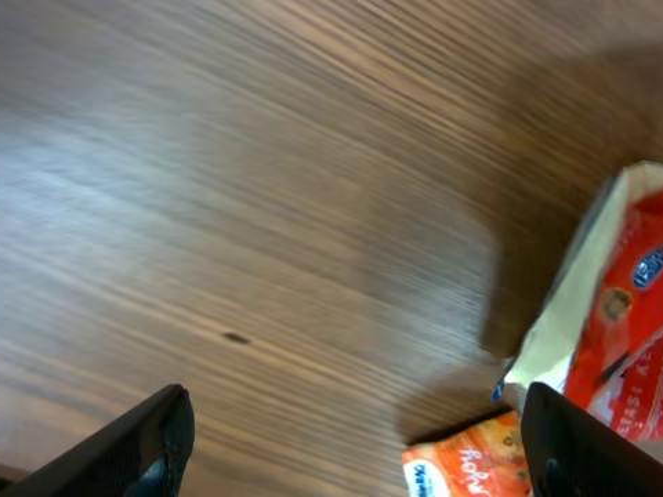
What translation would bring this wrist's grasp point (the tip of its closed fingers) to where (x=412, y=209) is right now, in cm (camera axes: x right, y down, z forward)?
(2.9, -5.0, 9.0)

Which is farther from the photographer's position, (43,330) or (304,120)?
(43,330)

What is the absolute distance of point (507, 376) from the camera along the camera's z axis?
230 millimetres

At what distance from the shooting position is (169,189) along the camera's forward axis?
0.617 ft

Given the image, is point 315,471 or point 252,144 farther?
point 315,471

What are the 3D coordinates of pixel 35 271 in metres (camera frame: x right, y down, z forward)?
(-0.138, 0.011, 0.217)

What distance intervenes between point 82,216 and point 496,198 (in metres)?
0.175

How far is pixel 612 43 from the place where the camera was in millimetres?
146

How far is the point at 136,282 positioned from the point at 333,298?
3.68 inches

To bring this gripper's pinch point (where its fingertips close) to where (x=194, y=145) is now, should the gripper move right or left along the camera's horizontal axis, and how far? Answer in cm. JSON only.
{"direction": "left", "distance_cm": 5.8}

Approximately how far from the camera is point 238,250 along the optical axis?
0.203 meters

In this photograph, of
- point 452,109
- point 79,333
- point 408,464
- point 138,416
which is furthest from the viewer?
point 408,464

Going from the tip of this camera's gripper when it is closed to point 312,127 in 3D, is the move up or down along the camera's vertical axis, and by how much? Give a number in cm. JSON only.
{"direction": "up", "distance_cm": 7.9}

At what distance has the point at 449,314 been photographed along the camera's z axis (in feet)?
0.708

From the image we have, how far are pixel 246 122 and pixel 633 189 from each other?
5.34 inches

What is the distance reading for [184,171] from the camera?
0.183m

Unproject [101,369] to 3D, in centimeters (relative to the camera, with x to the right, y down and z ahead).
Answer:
(-12.6, 6.7, 25.3)

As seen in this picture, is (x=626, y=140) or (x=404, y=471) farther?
(x=404, y=471)

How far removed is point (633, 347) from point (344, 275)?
0.380 ft

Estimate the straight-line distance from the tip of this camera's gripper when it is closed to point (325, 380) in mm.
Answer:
157

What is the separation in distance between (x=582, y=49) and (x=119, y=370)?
265 mm

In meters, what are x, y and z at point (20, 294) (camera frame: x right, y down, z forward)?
(-0.151, 0.023, 0.226)

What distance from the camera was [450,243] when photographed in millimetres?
194

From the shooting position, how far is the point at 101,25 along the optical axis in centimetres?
15.5

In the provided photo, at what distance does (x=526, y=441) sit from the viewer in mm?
91

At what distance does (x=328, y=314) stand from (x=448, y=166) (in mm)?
92

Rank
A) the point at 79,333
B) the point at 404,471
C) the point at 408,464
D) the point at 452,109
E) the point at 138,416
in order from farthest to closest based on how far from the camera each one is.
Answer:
the point at 404,471, the point at 408,464, the point at 79,333, the point at 452,109, the point at 138,416
